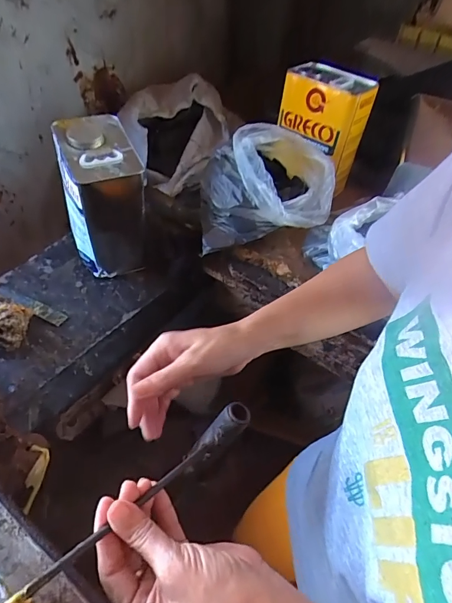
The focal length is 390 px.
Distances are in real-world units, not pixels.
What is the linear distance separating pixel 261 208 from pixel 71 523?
1072mm

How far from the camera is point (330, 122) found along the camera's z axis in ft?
2.536

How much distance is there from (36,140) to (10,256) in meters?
0.307

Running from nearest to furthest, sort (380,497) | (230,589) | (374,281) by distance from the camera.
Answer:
(230,589) < (380,497) < (374,281)

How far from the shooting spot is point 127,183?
60.4 cm

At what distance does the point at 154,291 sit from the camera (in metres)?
0.753

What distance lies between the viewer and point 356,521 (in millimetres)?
310

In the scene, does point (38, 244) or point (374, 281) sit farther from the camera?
point (38, 244)

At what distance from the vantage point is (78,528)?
114.9cm

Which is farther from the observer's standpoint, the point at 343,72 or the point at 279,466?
the point at 279,466

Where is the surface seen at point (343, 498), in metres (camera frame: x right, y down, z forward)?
(0.095, 0.160, 0.319)

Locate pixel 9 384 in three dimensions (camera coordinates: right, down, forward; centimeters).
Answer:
(-32.0, 12.3, 58.1)

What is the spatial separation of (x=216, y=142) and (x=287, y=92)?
413 mm

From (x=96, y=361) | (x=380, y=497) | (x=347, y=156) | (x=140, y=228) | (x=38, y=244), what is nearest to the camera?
(x=380, y=497)

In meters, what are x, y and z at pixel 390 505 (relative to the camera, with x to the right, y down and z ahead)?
(0.109, 0.135, 0.260)

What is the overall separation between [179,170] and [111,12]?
48.7cm

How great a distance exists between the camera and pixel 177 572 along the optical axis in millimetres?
241

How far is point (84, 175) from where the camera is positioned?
22.38 inches

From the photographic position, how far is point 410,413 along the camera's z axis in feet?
0.870

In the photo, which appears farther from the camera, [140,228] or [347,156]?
[347,156]

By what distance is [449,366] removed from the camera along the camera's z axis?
24.5cm

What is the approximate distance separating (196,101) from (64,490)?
1.213m

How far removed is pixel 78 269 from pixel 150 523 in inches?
22.57
